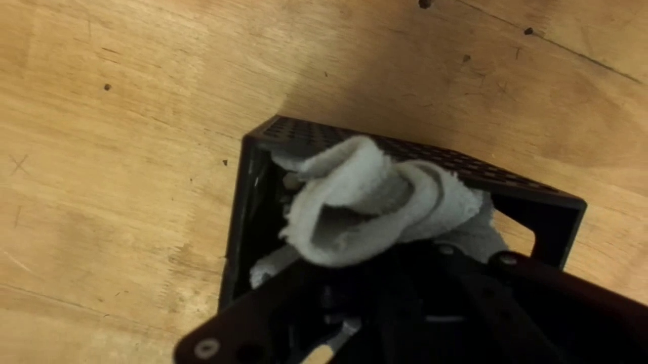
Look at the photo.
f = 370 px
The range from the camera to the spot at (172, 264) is 11 inches.
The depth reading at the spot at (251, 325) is 4 inches.
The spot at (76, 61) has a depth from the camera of 10 inches.
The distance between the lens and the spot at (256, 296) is 4 inches.
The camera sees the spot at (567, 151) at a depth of 11 inches.
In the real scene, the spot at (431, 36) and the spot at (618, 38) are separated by 5 inches, point to point.
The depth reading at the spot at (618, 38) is 11 inches.
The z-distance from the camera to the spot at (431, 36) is 10 inches.
